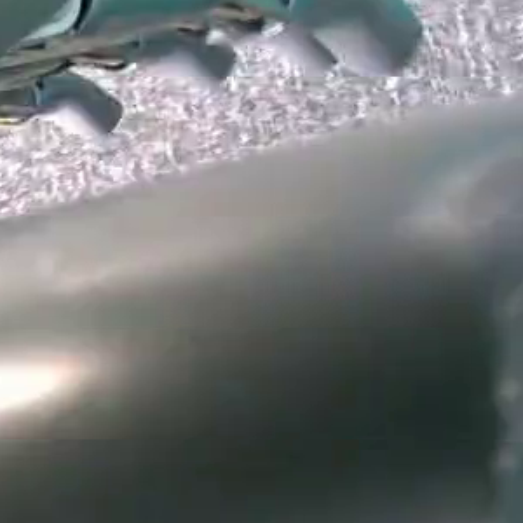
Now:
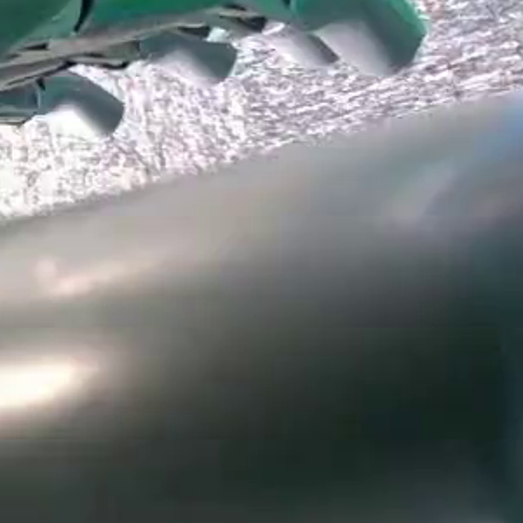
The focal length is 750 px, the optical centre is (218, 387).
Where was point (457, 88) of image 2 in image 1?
hidden
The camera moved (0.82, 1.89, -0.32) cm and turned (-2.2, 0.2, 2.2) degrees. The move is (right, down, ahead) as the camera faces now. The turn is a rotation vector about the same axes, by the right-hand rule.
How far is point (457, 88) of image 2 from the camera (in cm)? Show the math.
Match in image 1: hidden, so can't triangulate
Estimated depth ≈ 46.3 cm
